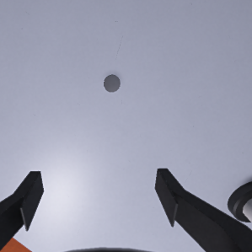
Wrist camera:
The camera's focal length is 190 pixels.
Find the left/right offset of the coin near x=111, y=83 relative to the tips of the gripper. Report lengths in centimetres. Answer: Looks like 2 cm right.
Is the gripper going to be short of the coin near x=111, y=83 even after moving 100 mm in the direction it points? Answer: yes
